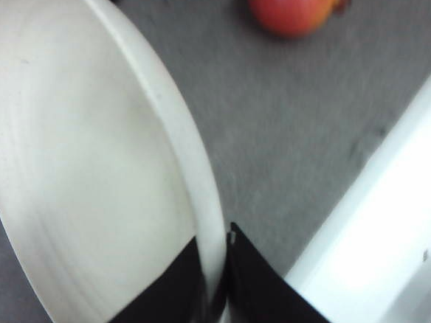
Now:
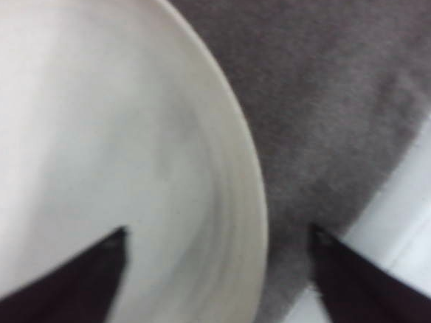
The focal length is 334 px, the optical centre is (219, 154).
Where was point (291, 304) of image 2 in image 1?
[313, 235]
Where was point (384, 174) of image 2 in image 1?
[353, 178]
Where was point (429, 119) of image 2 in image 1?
[369, 158]
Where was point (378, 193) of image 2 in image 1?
[351, 186]
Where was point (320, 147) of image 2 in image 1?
[329, 165]
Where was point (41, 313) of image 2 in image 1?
on the gripper
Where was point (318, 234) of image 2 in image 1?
on the gripper
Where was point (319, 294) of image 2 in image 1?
on the gripper
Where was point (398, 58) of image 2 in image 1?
[359, 135]
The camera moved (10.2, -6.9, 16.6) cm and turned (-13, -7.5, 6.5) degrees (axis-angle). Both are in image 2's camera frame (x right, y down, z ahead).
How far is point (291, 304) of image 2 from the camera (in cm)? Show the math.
Same point in image 1: (313, 235)
Lens distortion: small
Corrected for the turn = (313, 235) rotated by (13, 7.5, -6.5) degrees = (364, 146)
Shift in y = 146 - 304 = -158 px
Pixels from centre = 146 - 154 = -8 px
Depth = (focal length * move down - pixels from centre * move ahead) / shift = (334 * (-6.9) - (-8) * 16.6) / (-158) = (-2304.6 - (-132.8)) / (-158) = -2171.8 / (-158) = 13.7 cm
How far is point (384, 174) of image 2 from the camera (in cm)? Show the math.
Same point in image 1: (353, 178)
Lens distortion: small
Corrected for the turn = (353, 178) rotated by (13, 7.5, -6.5) degrees = (407, 82)
Shift in y = 82 - 174 = -92 px
Pixels from centre = 82 - 154 = -72 px
Depth = (focal length * move down - pixels from centre * move ahead) / shift = (334 * (-6.9) - (-72) * 16.6) / (-92) = (-2304.6 - (-1195.2)) / (-92) = -1109.4 / (-92) = 12.1 cm
